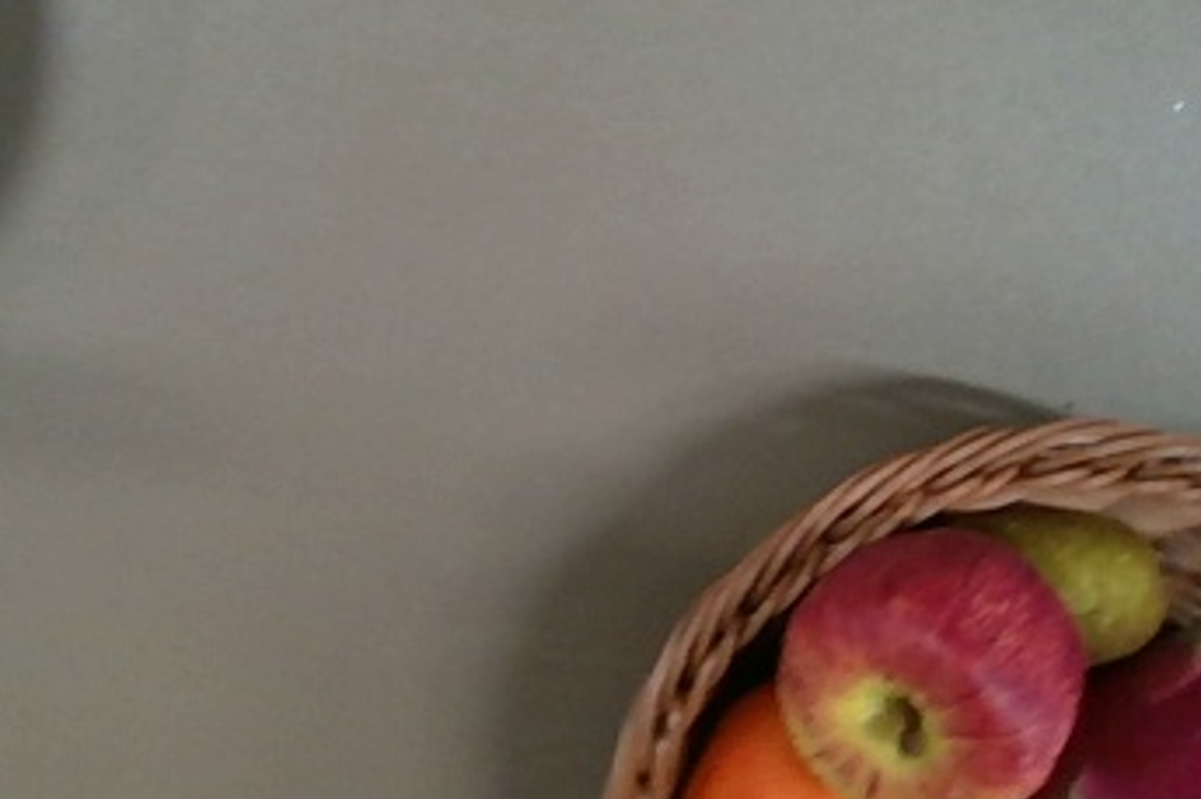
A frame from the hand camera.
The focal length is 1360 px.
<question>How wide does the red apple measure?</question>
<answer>73 mm</answer>
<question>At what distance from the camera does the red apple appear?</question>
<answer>311 mm</answer>
